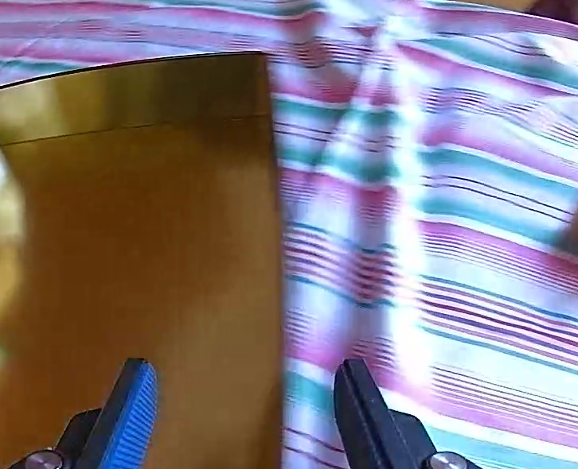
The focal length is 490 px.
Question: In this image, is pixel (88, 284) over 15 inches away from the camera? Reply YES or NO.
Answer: NO

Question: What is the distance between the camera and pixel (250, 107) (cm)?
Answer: 31.6 centimetres

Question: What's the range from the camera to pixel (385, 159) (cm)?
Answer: 28.4 centimetres

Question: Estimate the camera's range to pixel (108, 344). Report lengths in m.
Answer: 0.226 metres

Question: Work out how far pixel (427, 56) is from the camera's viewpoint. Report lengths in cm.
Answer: 37.7 centimetres

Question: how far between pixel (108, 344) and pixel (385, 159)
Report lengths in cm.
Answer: 18.6 centimetres

